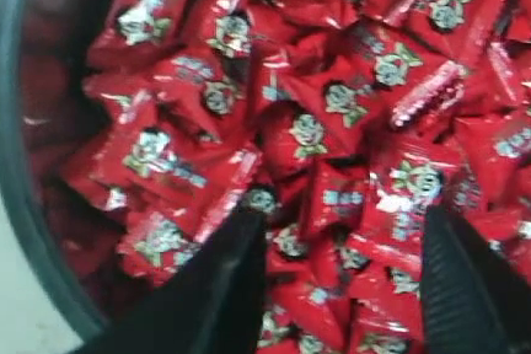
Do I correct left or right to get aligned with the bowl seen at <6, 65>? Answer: Left.
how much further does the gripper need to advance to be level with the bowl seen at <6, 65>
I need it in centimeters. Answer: 6.3 cm.
